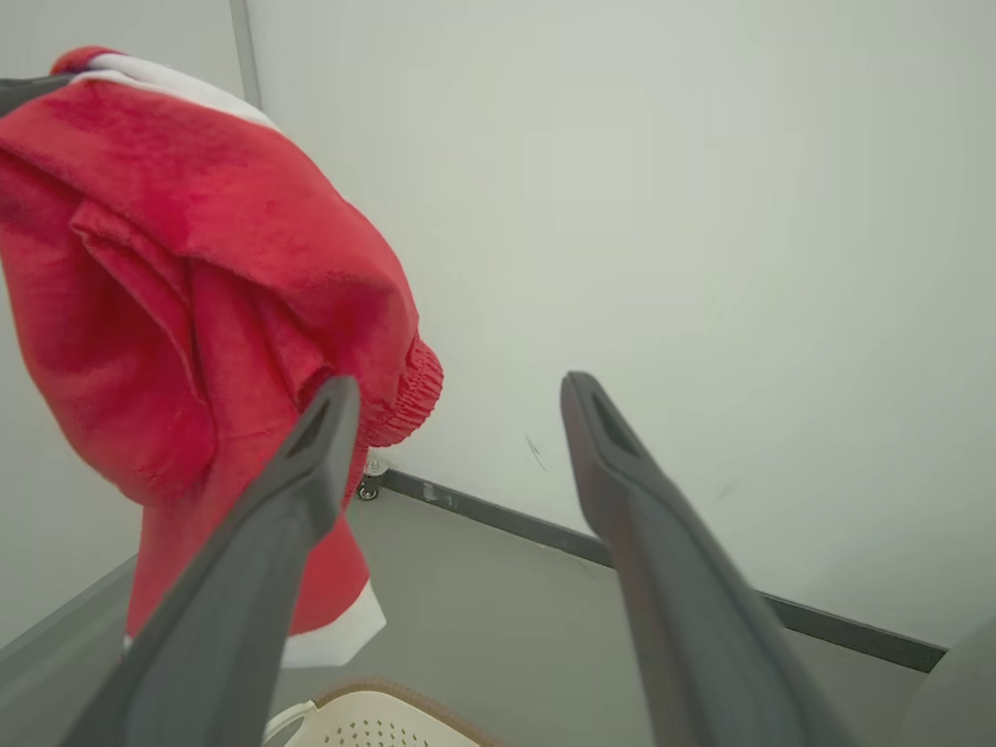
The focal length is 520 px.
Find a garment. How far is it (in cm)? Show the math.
Pixel: (183, 258)
Endpoints: (52, 412), (406, 279)
Apparent size = sqrt((406 - 52)**2 + (412 - 279)**2) = 378 px
Actual size ~ 10.4 cm
Distance = focal length * actual size / apparent size = 520 * 10.4 / 378 = 14.3 cm
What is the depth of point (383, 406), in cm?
18.1
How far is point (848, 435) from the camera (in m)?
0.558
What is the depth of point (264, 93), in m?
0.794
